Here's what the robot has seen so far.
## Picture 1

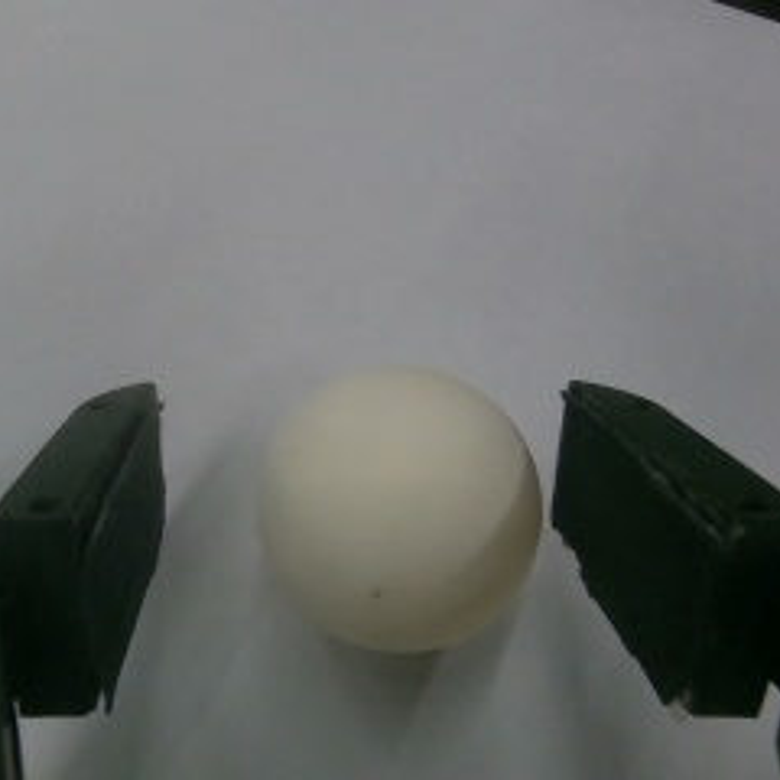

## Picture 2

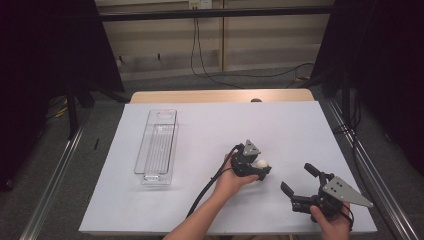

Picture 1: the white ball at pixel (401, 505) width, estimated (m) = 0.04
